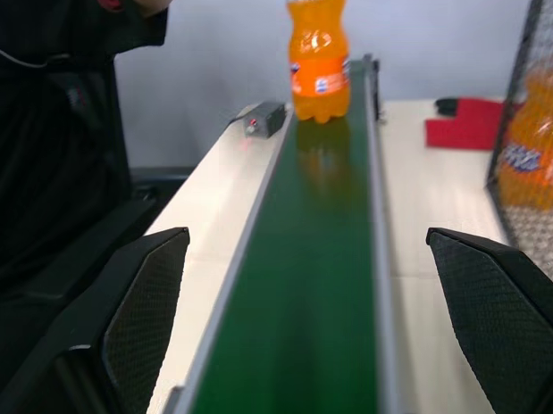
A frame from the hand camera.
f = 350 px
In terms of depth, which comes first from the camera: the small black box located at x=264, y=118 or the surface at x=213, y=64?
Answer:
The small black box located at x=264, y=118, by the look of it.
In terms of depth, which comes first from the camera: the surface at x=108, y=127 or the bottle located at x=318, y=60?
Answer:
The bottle located at x=318, y=60, by the look of it.
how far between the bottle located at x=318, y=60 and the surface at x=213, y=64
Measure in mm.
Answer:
About 510 millimetres apart.
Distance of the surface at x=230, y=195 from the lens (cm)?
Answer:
Somewhere near 43.5 centimetres.
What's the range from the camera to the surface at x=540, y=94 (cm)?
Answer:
It's 27.6 centimetres away.
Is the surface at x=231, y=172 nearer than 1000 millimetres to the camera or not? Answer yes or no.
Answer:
Yes
